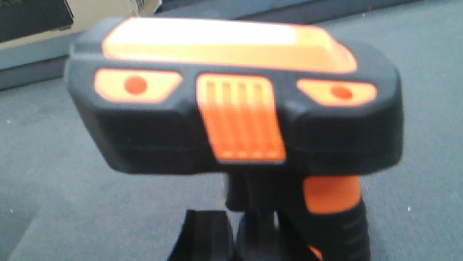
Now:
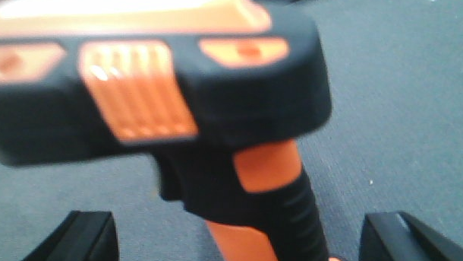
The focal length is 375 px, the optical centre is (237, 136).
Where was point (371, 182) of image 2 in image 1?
[409, 208]
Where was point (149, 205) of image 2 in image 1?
[187, 205]
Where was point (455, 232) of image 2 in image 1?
out of view
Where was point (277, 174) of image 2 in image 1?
[339, 199]
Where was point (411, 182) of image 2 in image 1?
[449, 213]
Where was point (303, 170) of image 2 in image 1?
[360, 197]
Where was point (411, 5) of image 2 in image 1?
[457, 34]
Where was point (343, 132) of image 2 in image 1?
hidden
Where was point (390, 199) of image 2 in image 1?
[427, 228]
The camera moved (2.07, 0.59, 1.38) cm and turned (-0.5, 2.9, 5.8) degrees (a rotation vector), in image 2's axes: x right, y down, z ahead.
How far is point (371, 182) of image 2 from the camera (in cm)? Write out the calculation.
Match in image 1: (409, 208)
Lens distortion: small
Without the rotation = (409, 208) rotated by (0.5, -2.9, -5.8) degrees = (392, 187)
Disparity in x = 392 - 371 = 21 px
Pixels from centre = 392 - 237 = 155 px
Depth = (focal length · move right - pixels from centre · move ahead) / disparity = (375 · 2.07 - 155 · 1.38) / 21 = (776.25 - 213.9) / 21 = 562.35 / 21 = 26.8 cm
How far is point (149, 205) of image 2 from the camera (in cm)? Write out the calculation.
Match in image 1: (187, 205)
Lens distortion: small
Without the rotation = (187, 205) rotated by (0.5, -2.9, -5.8) degrees = (175, 208)
Disparity in x = 175 - 149 = 26 px
Pixels from centre = 175 - 237 = -62 px
Depth = (focal length · move right - pixels from centre · move ahead) / disparity = (375 · 2.07 - (-62) · 1.38) / 26 = (776.25 - (-85.56)) / 26 = 861.81 / 26 = 33.1 cm
